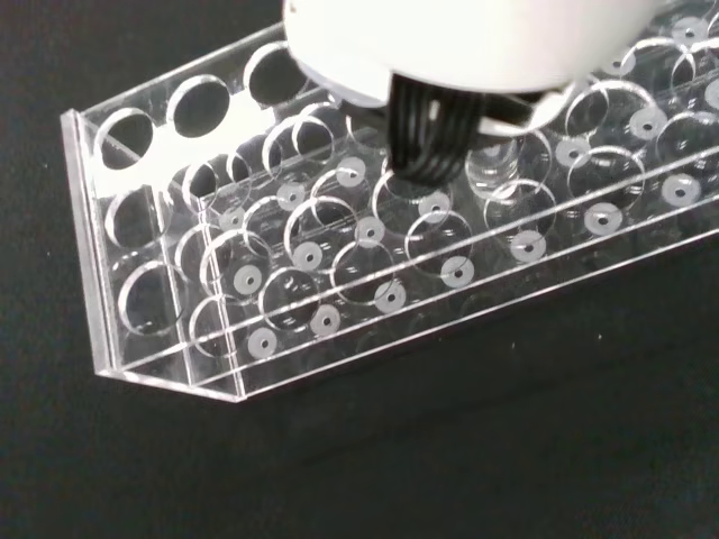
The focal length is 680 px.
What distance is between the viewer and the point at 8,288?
0.923ft

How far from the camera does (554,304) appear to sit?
21.8 centimetres

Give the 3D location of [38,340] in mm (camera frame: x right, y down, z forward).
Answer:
(-126, 27, 270)

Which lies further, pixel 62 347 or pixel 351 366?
pixel 62 347

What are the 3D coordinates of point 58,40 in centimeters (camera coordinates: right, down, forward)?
(-13.6, -10.3, 31.1)

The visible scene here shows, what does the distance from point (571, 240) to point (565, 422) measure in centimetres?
5.7

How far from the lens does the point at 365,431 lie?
0.224 meters

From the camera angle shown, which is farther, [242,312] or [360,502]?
[242,312]

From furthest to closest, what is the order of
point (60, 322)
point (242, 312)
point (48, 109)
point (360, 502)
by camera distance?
point (48, 109) → point (60, 322) → point (242, 312) → point (360, 502)

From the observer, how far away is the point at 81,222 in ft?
0.619

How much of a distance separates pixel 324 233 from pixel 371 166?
0.095ft

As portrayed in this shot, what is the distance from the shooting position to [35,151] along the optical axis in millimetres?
297

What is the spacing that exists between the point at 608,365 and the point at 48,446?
0.199 m

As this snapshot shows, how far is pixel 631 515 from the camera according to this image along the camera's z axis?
0.196 m

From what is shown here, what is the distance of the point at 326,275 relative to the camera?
9.35 inches

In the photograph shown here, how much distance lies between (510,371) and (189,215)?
0.403ft

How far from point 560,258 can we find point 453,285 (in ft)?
0.114

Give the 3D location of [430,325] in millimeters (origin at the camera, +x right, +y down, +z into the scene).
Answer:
(22, 18, 226)

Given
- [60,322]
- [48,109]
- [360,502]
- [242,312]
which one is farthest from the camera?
[48,109]

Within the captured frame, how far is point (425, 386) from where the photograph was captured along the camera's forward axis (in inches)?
8.75

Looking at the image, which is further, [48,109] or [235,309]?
[48,109]

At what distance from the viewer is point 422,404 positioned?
8.69 inches

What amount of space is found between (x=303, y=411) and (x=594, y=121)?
136 mm
